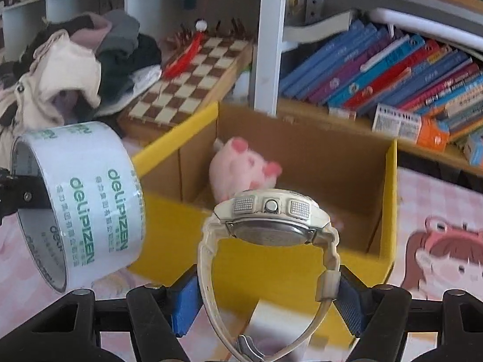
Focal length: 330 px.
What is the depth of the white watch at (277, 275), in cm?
12.7
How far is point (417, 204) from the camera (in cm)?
47.7
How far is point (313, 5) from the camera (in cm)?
72.3
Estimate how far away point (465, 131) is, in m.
0.554
